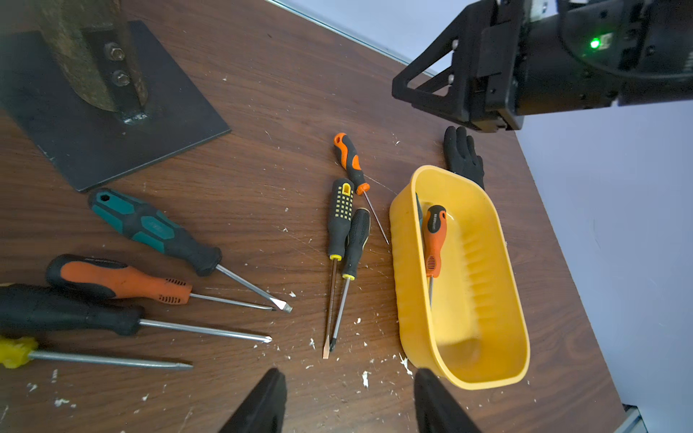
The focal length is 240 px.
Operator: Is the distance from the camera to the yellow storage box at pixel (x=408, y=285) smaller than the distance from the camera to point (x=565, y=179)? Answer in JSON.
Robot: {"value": true}
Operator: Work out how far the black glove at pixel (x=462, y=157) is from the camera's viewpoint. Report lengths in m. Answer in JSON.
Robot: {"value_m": 0.460}
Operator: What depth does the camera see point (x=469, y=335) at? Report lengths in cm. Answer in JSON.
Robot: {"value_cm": 34.4}
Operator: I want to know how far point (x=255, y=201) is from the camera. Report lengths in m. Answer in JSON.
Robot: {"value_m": 0.267}
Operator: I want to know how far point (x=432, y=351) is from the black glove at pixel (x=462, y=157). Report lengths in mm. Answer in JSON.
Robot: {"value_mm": 358}
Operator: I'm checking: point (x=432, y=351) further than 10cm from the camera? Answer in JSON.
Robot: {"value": true}
